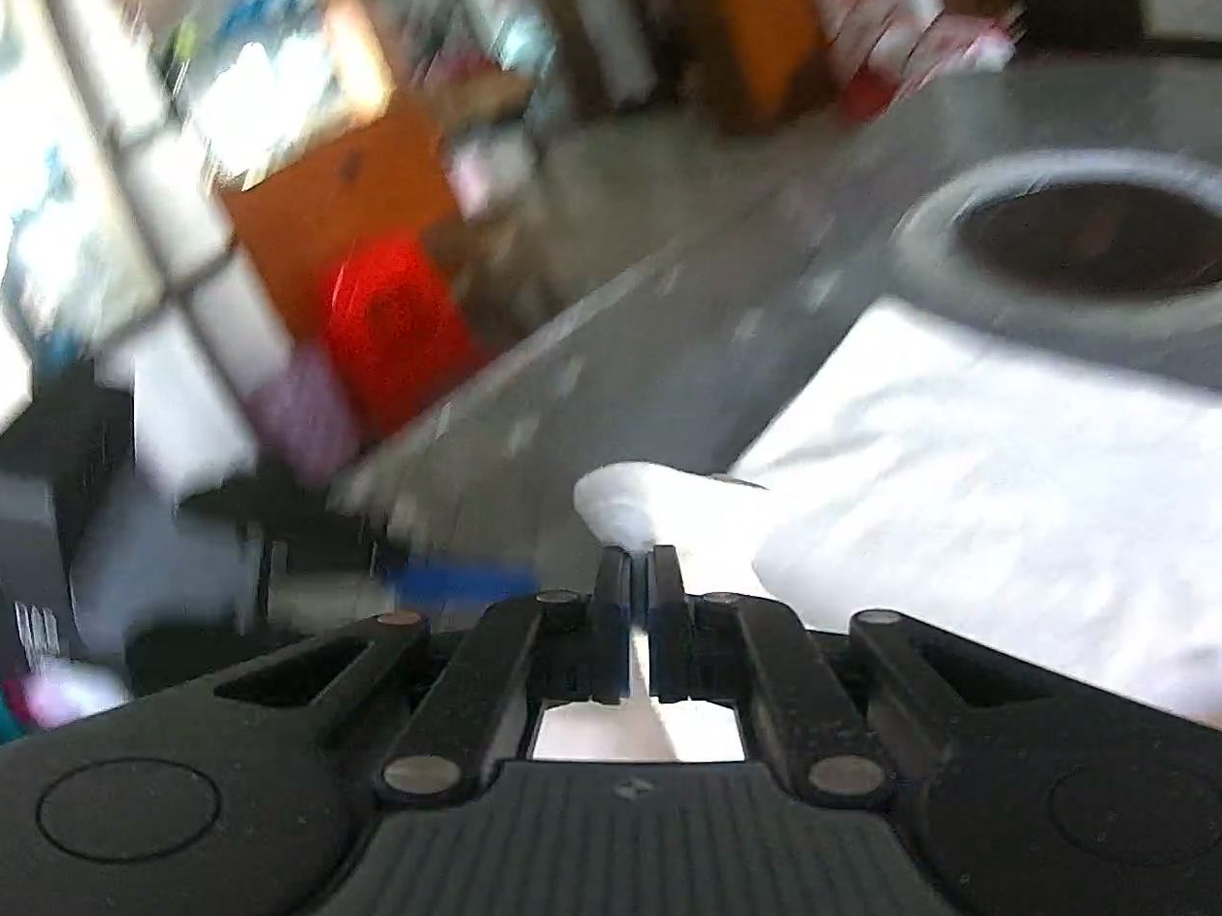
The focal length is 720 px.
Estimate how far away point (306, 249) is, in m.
1.936
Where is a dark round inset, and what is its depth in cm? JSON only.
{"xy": [1089, 241], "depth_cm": 43.2}
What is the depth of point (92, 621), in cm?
16.7
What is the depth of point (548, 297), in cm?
232.7
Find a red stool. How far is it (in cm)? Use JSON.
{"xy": [399, 342], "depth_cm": 189.7}
